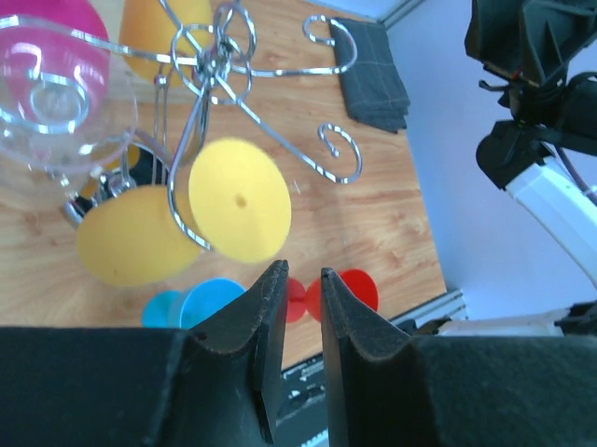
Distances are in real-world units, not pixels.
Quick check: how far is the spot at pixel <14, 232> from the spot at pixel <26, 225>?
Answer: 1.4cm
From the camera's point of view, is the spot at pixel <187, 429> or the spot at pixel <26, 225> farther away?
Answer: The spot at pixel <26, 225>
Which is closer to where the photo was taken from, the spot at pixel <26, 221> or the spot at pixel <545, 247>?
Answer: The spot at pixel <26, 221>
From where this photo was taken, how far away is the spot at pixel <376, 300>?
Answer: 50.8cm
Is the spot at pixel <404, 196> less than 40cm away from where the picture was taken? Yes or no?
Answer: No
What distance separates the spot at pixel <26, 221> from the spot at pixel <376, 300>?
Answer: 44.9cm
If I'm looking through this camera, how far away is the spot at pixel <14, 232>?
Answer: 41.5cm
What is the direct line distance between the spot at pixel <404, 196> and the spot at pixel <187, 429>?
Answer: 86.2cm
